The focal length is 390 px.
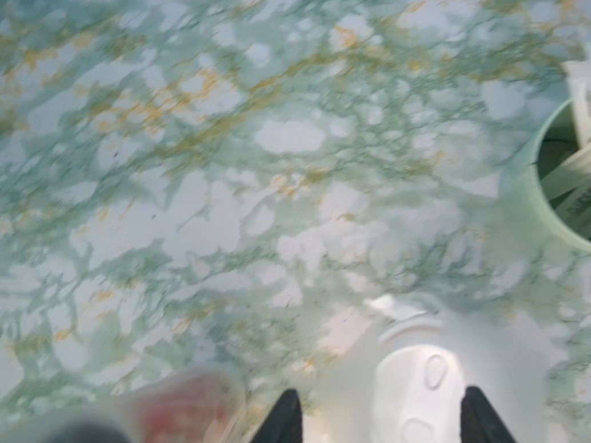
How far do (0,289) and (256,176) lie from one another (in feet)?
1.136

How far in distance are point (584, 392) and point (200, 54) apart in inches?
21.36

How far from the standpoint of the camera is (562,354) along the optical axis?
340 millimetres

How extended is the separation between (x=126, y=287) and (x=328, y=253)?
0.244m

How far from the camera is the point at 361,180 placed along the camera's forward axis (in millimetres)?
413

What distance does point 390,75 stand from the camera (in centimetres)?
41.0

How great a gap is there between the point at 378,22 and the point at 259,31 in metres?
0.145

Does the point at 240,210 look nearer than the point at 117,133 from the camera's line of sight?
Yes

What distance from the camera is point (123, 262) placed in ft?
1.646

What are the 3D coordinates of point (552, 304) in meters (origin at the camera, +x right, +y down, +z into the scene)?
(0.254, 0.077, 0.344)

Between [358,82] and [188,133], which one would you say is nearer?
[358,82]

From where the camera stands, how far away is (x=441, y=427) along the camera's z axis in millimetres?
202

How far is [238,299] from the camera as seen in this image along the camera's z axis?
0.452 metres

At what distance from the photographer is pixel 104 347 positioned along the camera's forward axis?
502mm

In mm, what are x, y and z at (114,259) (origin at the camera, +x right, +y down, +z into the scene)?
(-204, 38, 506)

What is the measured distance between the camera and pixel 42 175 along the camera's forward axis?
54.8 centimetres

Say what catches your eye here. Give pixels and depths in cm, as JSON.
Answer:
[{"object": "white lid", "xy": [422, 422], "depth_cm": 20.4}]

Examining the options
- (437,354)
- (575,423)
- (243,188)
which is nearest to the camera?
(437,354)
